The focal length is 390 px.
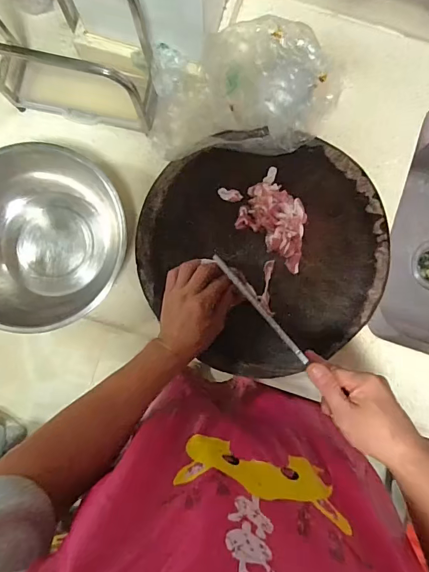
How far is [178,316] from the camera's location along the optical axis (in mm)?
499

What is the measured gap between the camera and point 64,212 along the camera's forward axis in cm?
60.9

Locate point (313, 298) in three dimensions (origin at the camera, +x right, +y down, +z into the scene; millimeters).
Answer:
(144, 17, 572)

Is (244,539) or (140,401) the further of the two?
(140,401)

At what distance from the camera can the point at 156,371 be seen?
1.583 ft

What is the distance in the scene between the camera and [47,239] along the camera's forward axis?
618 mm

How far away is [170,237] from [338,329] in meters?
0.28

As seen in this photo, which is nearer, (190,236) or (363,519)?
(363,519)

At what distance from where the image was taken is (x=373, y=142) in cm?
63.2

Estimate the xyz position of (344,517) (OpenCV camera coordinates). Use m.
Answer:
(0.111, 0.198, 0.343)

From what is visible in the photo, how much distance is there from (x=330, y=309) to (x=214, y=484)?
0.32 m

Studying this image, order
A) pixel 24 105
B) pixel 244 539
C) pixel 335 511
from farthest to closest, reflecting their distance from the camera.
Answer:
pixel 24 105 > pixel 335 511 > pixel 244 539

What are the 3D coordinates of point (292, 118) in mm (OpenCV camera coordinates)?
(108, -234, 538)

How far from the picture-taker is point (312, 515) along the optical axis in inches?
12.96

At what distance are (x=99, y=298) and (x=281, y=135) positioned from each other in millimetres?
336

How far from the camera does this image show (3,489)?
0.34m

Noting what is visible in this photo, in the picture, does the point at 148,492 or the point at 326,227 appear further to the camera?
the point at 326,227

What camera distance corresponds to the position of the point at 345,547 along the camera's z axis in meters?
0.30

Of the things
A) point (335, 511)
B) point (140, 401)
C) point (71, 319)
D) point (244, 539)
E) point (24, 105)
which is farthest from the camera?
point (24, 105)

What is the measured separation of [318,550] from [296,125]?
49.0cm

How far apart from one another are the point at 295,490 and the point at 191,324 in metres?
0.21

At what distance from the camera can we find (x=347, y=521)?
1.103 ft

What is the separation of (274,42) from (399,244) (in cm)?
52.1
